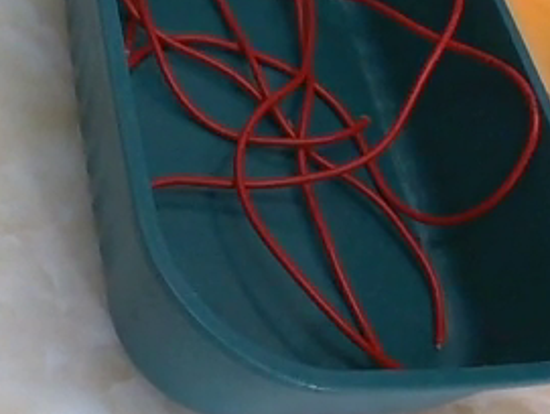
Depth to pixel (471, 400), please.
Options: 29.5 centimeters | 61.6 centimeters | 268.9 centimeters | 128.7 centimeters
29.5 centimeters
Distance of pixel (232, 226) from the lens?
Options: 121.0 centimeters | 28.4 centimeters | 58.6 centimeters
28.4 centimeters
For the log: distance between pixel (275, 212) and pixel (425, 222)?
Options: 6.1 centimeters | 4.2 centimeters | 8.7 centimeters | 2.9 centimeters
6.1 centimeters
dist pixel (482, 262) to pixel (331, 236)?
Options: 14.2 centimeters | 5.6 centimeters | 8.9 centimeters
5.6 centimeters
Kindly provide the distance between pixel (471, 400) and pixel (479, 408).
0.4 centimeters
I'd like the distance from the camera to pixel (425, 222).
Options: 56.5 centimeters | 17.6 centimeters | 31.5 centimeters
31.5 centimeters
